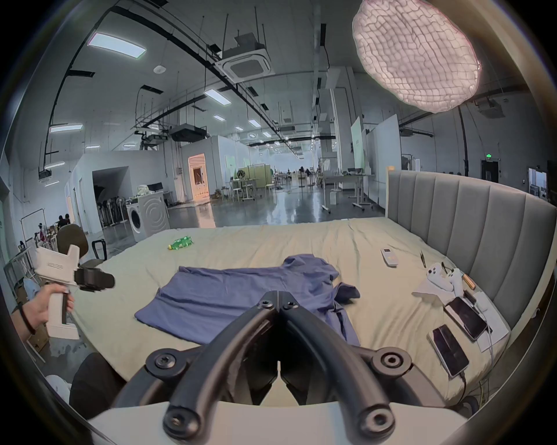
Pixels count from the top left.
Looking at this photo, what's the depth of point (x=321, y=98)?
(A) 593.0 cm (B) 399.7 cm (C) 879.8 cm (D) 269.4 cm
(A) 593.0 cm
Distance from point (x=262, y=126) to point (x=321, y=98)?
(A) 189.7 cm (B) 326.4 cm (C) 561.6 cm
(B) 326.4 cm
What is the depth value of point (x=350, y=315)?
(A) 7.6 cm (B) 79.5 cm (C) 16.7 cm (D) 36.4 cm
(D) 36.4 cm
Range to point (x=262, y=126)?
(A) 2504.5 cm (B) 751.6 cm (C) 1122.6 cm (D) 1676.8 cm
(B) 751.6 cm
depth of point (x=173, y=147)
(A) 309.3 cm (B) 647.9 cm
(B) 647.9 cm
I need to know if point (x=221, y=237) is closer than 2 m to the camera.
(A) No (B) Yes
(B) Yes
